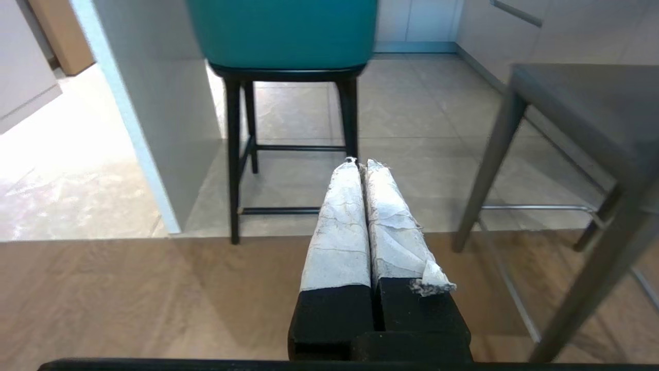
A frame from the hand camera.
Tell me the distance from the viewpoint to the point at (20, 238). 1042 millimetres.
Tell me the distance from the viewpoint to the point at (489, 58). 1960 millimetres.
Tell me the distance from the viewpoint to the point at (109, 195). 1199 millimetres.
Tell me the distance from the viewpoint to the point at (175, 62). 1024 millimetres.
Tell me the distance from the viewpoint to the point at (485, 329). 832 millimetres.
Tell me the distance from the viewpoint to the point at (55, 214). 1122 millimetres.
